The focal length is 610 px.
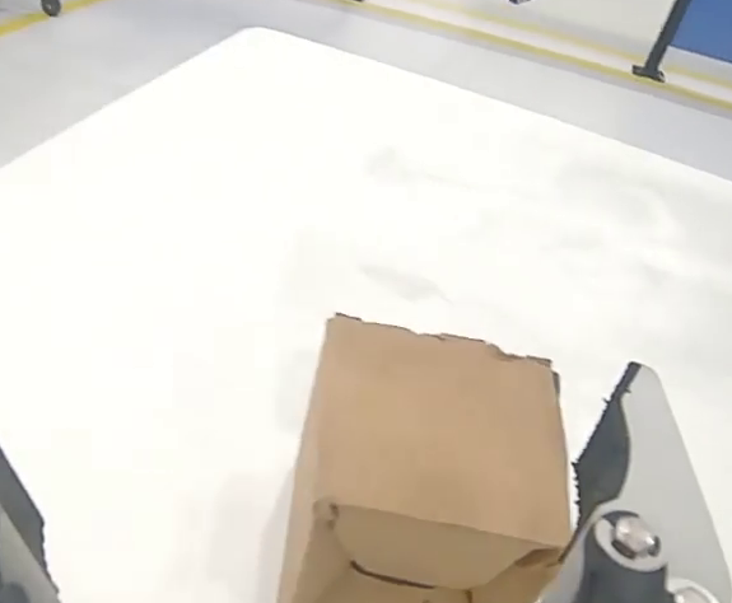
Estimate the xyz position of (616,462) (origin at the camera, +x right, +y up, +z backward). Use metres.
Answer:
(0.041, -0.026, -0.102)

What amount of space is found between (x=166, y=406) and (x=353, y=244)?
173 millimetres

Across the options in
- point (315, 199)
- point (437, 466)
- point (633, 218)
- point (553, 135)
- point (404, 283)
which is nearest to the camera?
point (437, 466)

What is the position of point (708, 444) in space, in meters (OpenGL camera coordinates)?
(0.179, -0.075, -0.329)

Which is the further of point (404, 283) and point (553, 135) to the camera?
point (553, 135)

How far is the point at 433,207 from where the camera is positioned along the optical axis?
17.72 inches

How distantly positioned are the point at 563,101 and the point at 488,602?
8.304ft

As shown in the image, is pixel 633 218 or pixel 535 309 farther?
pixel 633 218

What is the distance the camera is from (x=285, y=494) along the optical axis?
0.246 m

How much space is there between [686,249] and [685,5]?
2691 mm

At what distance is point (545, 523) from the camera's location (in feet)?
0.524

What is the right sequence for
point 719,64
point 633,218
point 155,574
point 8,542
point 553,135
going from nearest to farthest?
1. point 8,542
2. point 155,574
3. point 633,218
4. point 553,135
5. point 719,64

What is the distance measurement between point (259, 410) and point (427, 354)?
10.6cm

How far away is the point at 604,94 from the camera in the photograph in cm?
259.3

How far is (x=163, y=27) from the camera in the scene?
231.5 centimetres

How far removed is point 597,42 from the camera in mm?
2875

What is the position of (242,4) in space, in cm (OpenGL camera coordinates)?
(-54.2, 130.7, -268.8)

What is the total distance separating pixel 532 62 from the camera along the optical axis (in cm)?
274.6

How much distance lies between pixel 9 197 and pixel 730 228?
1.796ft

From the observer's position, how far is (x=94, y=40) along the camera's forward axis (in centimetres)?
210.4

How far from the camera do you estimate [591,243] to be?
0.458 m

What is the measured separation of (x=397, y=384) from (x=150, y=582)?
11.4 cm

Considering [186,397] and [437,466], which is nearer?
[437,466]
